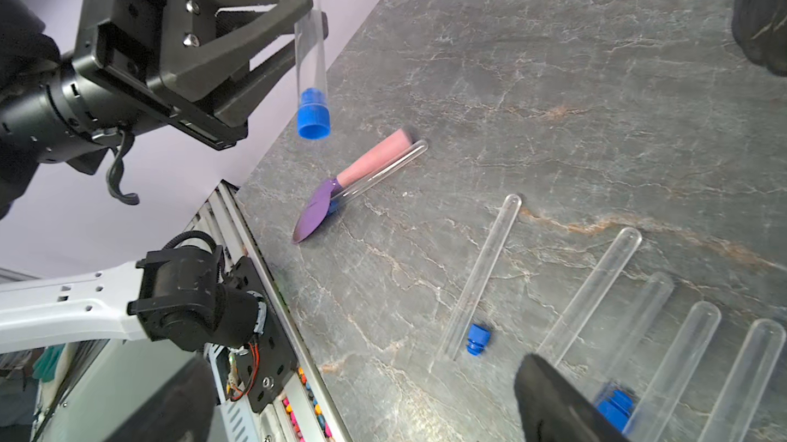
To grab the test tube located at (561, 336), do I steer left or right? Answer: Right
Along the direction of approach, how far does the scoop located at (394, 145) lie ahead of the tips? (in centimetres) Answer: About 34.4 centimeters
Left or right of the gripper: the scoop located at (394, 145)? Answer: Right
What's the approach-axis offset to the test tube located at (561, 336) from the fingertips? (in centimetres) Answer: About 13.0 centimeters
